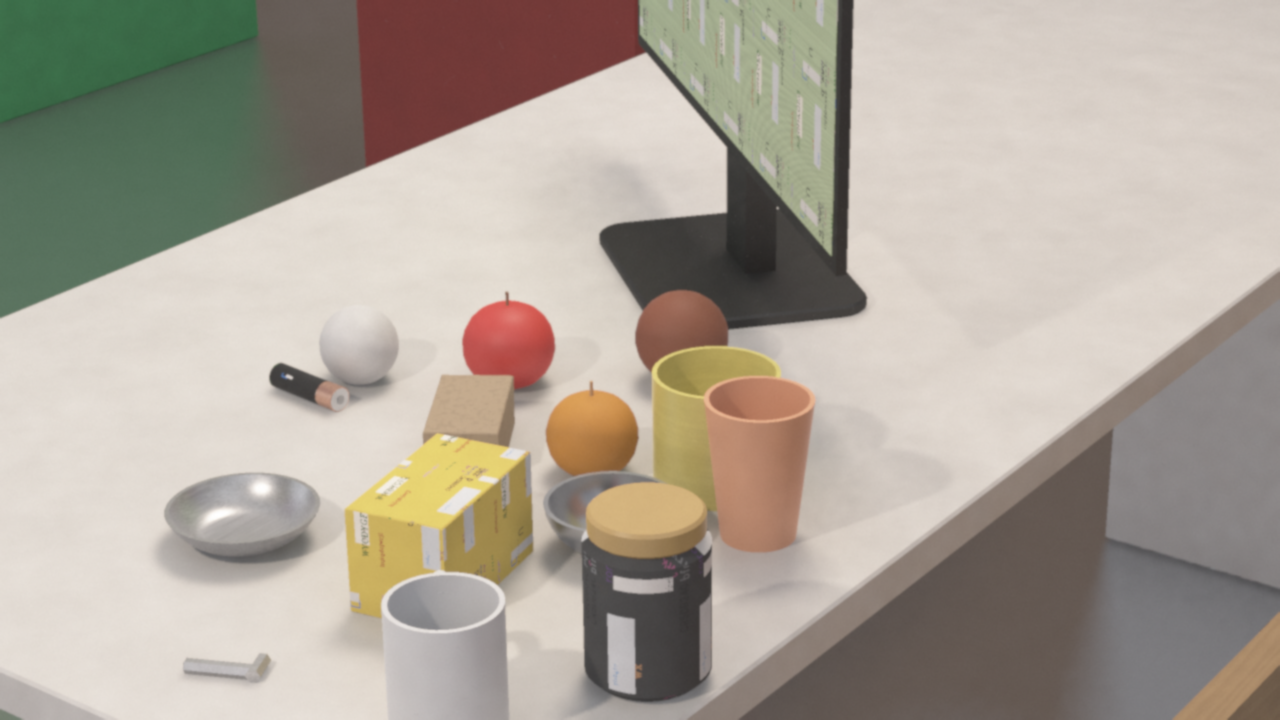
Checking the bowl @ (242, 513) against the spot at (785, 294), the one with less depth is the bowl @ (242, 513).
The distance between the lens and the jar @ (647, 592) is one hundred thirty-seven centimetres.
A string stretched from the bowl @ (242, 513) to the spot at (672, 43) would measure sixty-five centimetres.
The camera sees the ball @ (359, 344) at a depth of one hundred seventy-seven centimetres.
